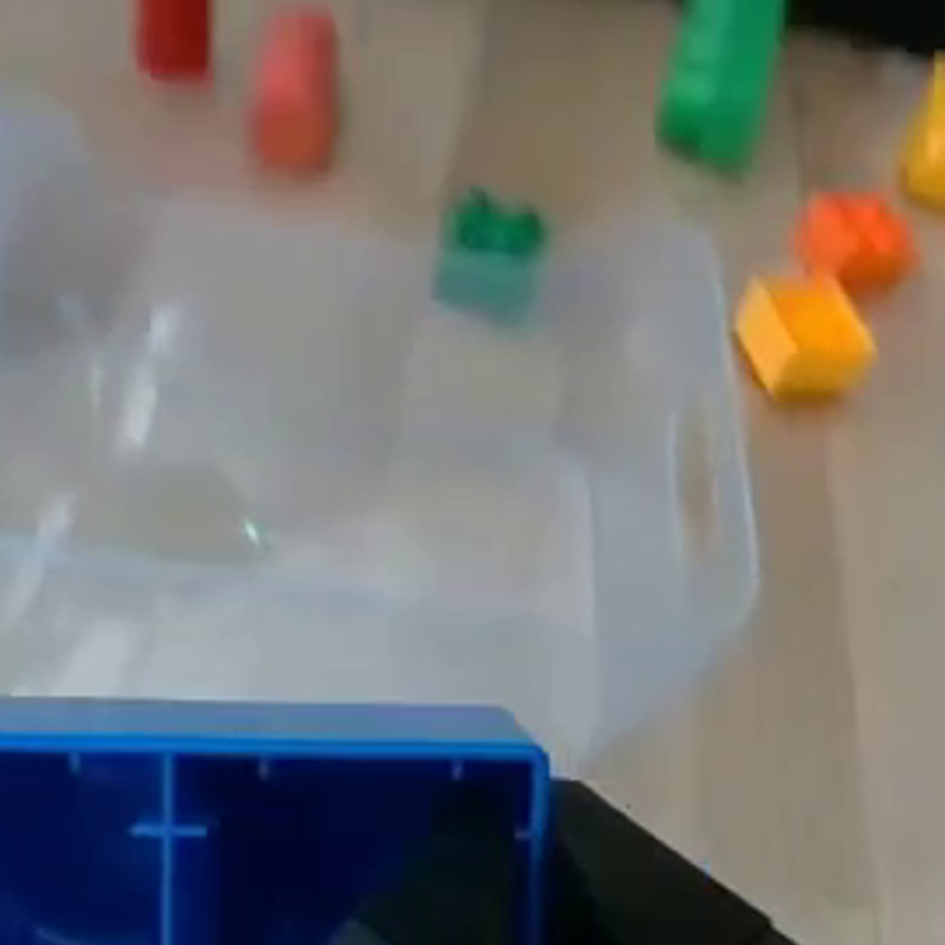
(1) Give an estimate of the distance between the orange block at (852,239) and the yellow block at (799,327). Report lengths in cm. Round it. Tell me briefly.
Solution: approx 6 cm
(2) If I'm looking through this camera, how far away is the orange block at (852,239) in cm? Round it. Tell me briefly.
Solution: About 41 cm from the camera.
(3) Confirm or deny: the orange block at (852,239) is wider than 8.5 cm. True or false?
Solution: False.
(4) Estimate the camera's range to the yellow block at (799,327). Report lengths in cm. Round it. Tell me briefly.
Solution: The depth is 37 cm.
